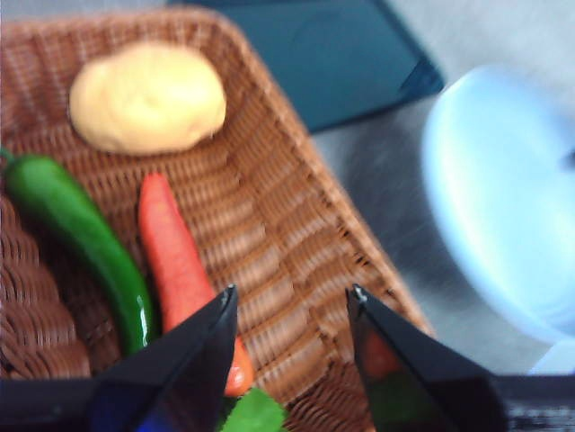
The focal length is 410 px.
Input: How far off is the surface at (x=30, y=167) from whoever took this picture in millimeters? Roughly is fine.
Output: Around 221 mm.
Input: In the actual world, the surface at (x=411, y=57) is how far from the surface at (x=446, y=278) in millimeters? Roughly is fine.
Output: About 256 mm.
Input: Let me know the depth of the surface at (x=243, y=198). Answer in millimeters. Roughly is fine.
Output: Estimated at 296 mm.
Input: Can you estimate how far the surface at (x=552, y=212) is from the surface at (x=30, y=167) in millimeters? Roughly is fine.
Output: 417 mm or so.
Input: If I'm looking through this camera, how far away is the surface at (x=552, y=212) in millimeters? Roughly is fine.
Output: About 383 mm.
